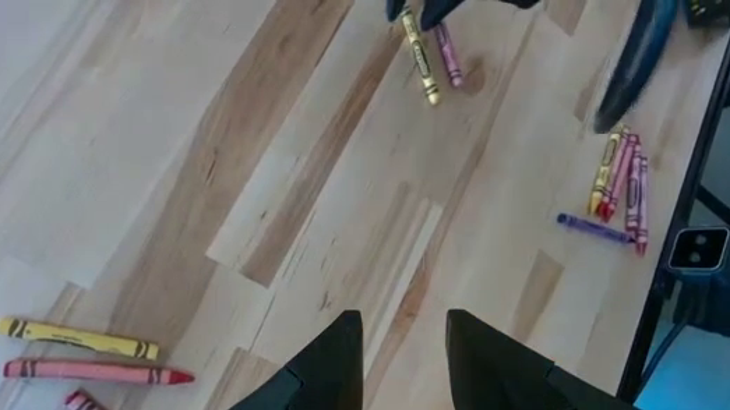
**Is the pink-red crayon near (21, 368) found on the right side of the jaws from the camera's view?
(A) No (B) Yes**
A

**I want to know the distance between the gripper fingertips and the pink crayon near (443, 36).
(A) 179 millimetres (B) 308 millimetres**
B

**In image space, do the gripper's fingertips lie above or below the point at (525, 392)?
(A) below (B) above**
B

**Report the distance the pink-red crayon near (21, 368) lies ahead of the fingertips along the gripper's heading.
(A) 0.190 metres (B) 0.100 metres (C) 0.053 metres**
B

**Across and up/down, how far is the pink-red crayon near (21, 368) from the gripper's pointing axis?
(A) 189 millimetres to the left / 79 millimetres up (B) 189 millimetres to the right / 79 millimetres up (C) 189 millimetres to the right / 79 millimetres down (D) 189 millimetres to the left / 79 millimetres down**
D

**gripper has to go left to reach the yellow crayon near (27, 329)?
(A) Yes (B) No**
A

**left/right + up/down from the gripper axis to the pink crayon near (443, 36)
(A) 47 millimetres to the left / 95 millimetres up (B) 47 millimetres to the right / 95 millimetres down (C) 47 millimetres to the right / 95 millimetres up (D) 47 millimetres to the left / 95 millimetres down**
C

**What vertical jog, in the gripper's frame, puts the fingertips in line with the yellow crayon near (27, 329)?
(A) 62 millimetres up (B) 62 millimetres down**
B

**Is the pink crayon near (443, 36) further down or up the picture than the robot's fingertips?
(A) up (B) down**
A

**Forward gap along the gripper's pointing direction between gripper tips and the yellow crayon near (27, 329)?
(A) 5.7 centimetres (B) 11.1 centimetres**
B

